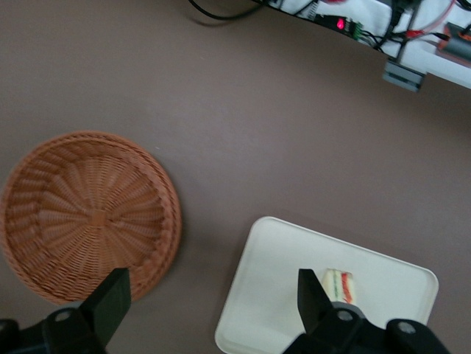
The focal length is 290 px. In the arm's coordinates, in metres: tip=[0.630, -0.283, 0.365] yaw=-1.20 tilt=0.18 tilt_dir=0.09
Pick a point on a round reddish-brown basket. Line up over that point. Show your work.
Round reddish-brown basket: pixel (90, 206)
Where the gripper would land: (219, 211)
Gap right in the image ~ -0.225 m
Gap up in the image ~ 0.012 m
Image right, in the arm's axes = (cos(yaw), sin(yaw)) = (cos(-1.20), sin(-1.20)) = (0.362, -0.932)
Image up, in the arm's axes = (-sin(yaw), cos(yaw)) = (0.932, 0.362)
Move = gap right * image right + gap up * image up = -0.225 * (0.362, -0.932) + 0.012 * (0.932, 0.362) = (-0.070, 0.214) m
Target = tip + move = (0.630, -0.283) + (-0.070, 0.214) = (0.560, -0.069) m
Length of the move = sqrt((-0.070)**2 + 0.214**2) = 0.225 m
Lined up to begin with (within 0.02 m)? 0.225 >= 0.02, so no
